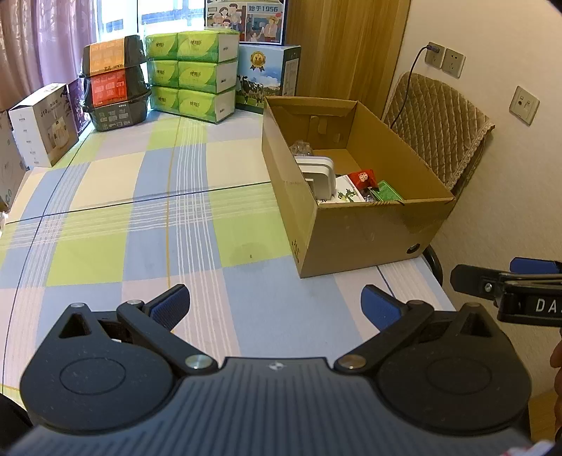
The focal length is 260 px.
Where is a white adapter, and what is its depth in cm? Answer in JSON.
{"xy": [318, 175], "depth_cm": 34.2}
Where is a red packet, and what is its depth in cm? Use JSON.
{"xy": [365, 178], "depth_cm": 40.8}
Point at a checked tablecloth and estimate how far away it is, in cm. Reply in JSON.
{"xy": [148, 225], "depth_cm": 39.3}
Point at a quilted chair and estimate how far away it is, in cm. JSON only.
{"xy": [439, 126], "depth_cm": 68.8}
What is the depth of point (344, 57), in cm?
77.5
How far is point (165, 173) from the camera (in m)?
0.488
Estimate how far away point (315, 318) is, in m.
0.310
